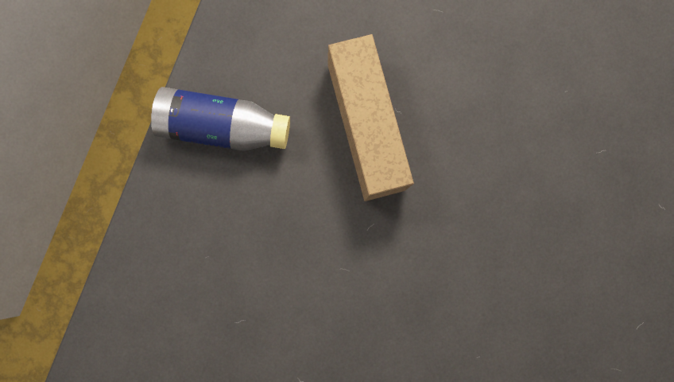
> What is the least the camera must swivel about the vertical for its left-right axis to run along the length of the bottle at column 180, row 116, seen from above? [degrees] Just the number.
9
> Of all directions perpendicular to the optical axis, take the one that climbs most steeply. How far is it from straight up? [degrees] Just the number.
84
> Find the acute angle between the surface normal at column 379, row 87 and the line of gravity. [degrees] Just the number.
0
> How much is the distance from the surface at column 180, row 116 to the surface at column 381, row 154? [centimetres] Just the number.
17.9
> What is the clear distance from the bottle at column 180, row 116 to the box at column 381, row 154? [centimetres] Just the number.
4.8
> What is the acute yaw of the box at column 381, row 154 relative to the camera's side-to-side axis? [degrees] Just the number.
75
